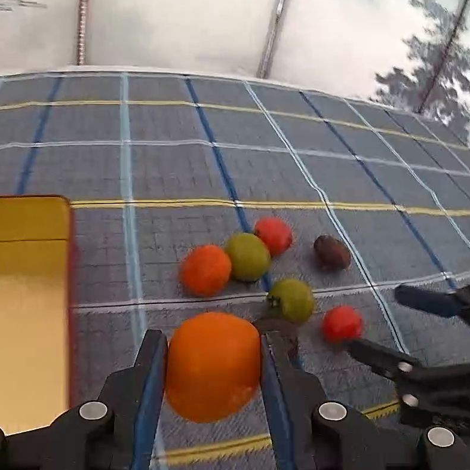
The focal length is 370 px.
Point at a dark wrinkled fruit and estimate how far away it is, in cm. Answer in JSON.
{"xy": [333, 254], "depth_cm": 29.6}
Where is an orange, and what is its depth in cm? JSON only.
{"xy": [207, 268], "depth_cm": 25.1}
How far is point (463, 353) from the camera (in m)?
0.269
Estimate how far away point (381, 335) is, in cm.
27.1
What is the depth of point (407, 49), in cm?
80.5
